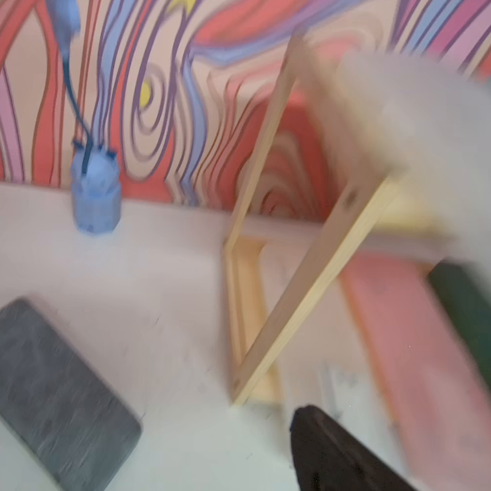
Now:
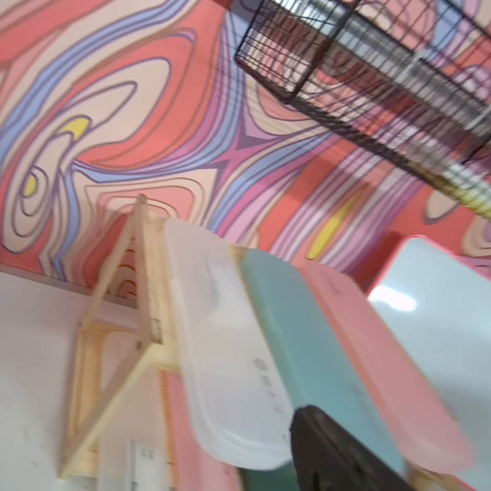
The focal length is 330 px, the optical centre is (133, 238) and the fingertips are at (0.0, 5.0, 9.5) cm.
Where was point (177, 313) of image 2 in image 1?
[405, 143]
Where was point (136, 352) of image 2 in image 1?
[345, 213]
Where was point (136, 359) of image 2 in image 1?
[349, 220]
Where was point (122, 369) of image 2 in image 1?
[315, 253]
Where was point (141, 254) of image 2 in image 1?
[320, 91]
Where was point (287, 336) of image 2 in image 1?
out of view
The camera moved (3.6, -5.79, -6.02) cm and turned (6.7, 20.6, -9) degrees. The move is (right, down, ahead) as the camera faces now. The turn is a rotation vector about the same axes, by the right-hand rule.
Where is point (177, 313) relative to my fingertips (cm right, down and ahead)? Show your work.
Match in image 1: (405, 143)
Lens distortion: small, but non-square pixels can throw off triangulation
Estimated depth ≈ 25.7 cm
Right of the camera ≈ 3.4 cm
Down from the camera ≈ 5.5 cm
From the fingertips = (right, down, depth) - fingertips = (3.4, 5.5, 25.7) - (0.0, 5.0, 9.5) = (3.4, 0.5, 16.2) cm
Between the fingers? no
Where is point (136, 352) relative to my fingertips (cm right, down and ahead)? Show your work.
Match in image 1: (345, 213)
Lens distortion: small, but non-square pixels can throw off triangulation
Estimated depth ≈ 23.9 cm
Right of the camera ≈ 0.2 cm
Down from the camera ≈ 7.8 cm
From the fingertips = (right, down, depth) - fingertips = (0.2, 7.8, 23.9) - (0.0, 5.0, 9.5) = (0.2, 2.8, 14.4) cm
Between the fingers? no
